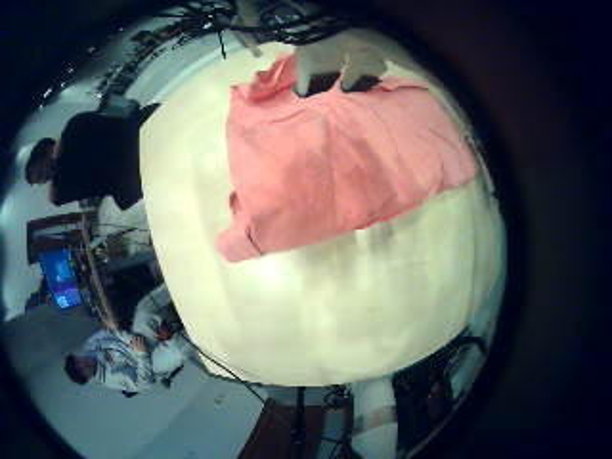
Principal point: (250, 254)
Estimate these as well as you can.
Of the spot at (220, 201) and the spot at (280, 222), the lower depth value goes to the spot at (280, 222).
The spot at (318, 335) is at a depth of twenty centimetres.
The spot at (291, 310) sits twenty-one centimetres from the camera.
Seen from the camera, the spot at (331, 232) lies at a depth of thirteen centimetres.
Measured point to point, the spot at (339, 232) and the spot at (291, 310) are fourteen centimetres apart.
